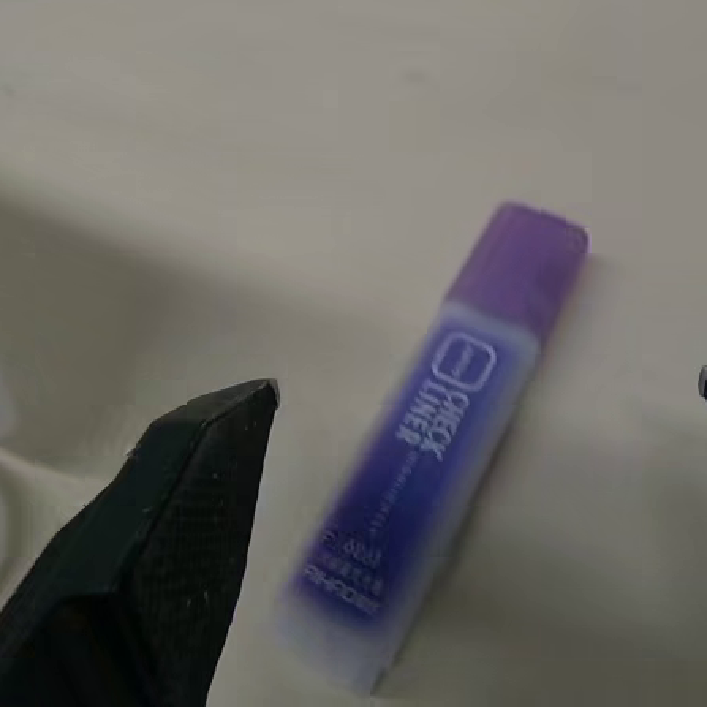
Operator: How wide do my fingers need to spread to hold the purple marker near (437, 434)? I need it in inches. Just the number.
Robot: 0.9
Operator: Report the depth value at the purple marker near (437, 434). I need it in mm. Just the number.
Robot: 122
